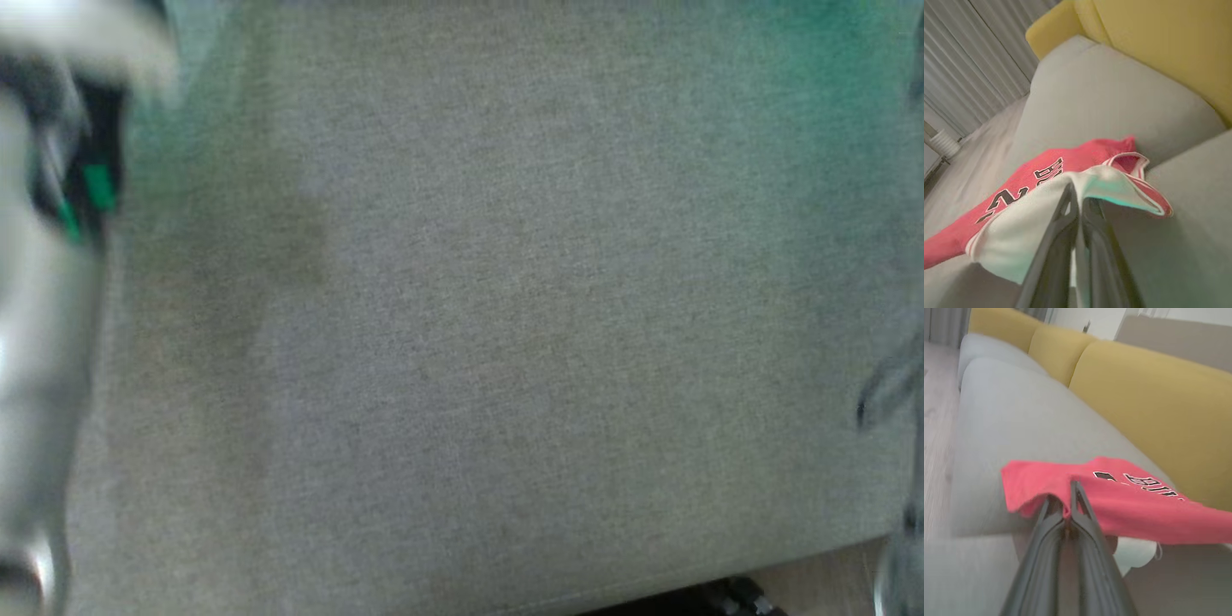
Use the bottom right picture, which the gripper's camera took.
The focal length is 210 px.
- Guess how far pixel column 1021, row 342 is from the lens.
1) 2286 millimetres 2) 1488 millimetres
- 1
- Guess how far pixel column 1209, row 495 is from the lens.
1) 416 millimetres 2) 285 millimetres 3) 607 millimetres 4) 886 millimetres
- 3
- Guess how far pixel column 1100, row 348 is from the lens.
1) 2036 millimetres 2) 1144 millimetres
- 2
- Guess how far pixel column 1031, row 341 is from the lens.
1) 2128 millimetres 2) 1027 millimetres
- 1
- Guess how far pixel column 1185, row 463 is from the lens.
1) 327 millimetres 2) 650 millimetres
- 2
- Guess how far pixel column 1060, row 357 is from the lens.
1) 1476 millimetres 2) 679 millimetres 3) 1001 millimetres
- 1
